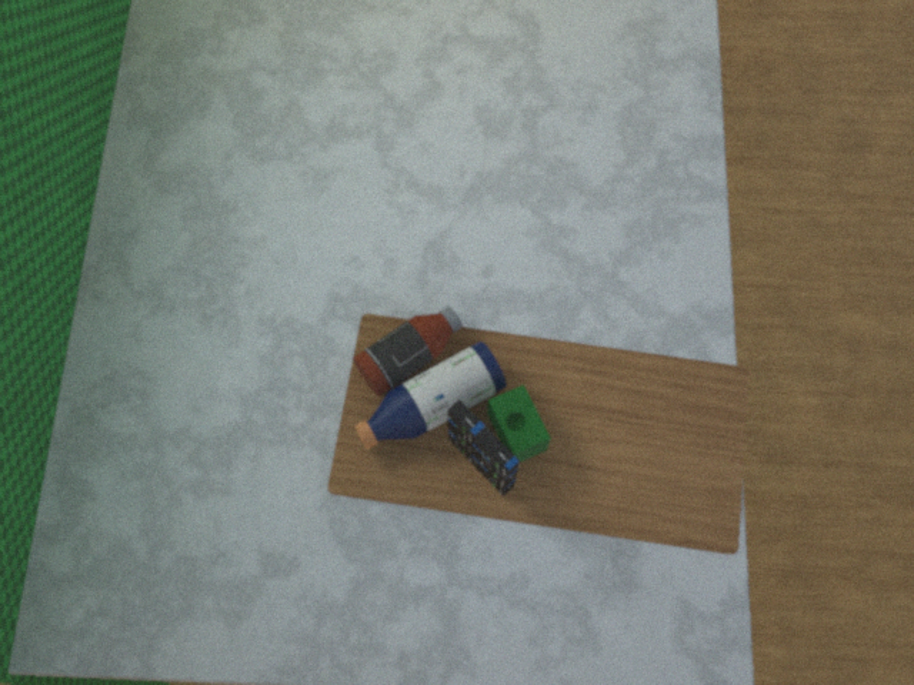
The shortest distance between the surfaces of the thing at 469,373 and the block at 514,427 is 0.9 centimeters.
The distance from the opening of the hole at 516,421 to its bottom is 1.0 centimeters.
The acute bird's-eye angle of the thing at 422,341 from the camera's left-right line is 36 degrees.
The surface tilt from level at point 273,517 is 0 degrees.
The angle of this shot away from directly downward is 20 degrees.
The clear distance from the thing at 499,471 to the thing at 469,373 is 1.1 centimeters.
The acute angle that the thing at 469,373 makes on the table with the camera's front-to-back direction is 60 degrees.
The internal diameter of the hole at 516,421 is 2.2 centimeters.
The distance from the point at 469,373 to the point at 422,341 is 6.7 centimeters.
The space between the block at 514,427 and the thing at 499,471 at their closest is 1.5 centimeters.
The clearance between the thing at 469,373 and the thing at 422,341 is 0.5 centimeters.
